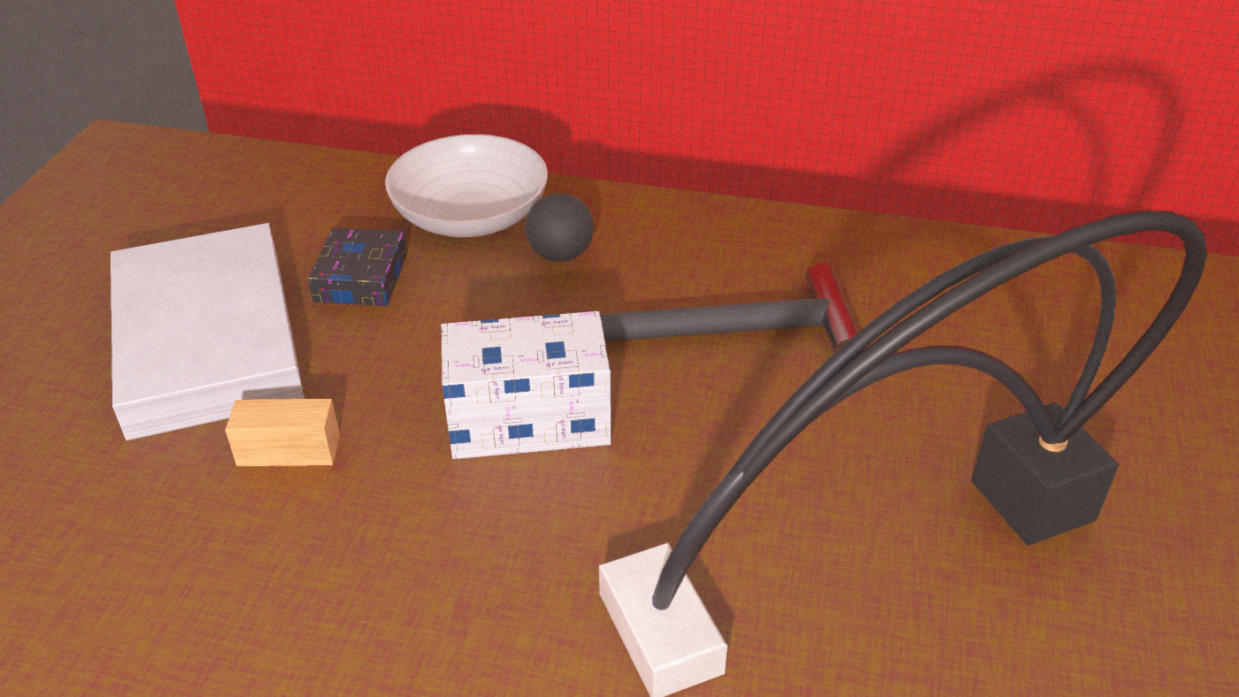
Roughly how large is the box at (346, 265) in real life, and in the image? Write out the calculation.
Actual size ≈ 7.9 cm
Edge pixels: (315, 264), (401, 269)
Size in the image = √((401 − 315)² + (269 − 264)²) = 86 px
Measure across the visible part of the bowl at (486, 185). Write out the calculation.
Actual size ≈ 16.2 cm
Edge pixels: (386, 185), (545, 185)
Size in the image = 545 − 386 = 159 px
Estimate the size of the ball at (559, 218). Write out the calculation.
Actual size ≈ 6.5 cm
Edge pixels: (559, 193), (559, 261)
Size in the image = 261 − 193 = 68 px
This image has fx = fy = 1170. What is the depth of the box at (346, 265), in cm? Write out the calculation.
Distance = focal length × actual size ÷ size in the image = 1170 × 7.9 ÷ 86 = 107.5 cm
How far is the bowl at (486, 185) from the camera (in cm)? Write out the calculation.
Distance = focal length × actual size ÷ size in the image = 1170 × 16.2 ÷ 159 = 119.2 cm
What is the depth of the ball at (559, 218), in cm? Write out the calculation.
Distance = focal length × actual size ÷ size in the image = 1170 × 6.5 ÷ 68 = 111.8 cm
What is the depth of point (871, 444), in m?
0.960
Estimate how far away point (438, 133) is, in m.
1.545
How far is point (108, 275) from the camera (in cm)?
113.4
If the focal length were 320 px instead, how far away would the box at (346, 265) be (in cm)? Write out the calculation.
Distance = focal length × actual size ÷ size in the image = 320 × 7.9 ÷ 86 = 29.4 cm
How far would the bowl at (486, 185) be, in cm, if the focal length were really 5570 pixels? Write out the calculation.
Distance = focal length × actual size ÷ size in the image = 5570 × 16.2 ÷ 159 = 567.5 cm
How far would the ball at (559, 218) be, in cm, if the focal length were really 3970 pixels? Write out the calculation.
Distance = focal length × actual size ÷ size in the image = 3970 × 6.5 ÷ 68 = 379.5 cm
